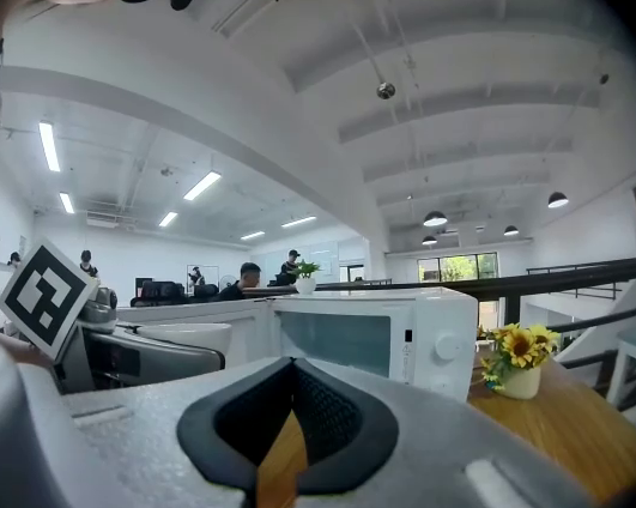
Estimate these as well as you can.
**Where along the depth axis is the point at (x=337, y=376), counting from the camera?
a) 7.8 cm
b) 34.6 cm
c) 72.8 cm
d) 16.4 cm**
a)

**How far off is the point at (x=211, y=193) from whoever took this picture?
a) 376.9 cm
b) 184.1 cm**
a)

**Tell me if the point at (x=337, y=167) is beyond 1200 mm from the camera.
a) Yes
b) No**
a)

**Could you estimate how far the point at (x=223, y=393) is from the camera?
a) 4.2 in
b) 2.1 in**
b)

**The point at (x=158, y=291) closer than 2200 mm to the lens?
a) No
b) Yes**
b)

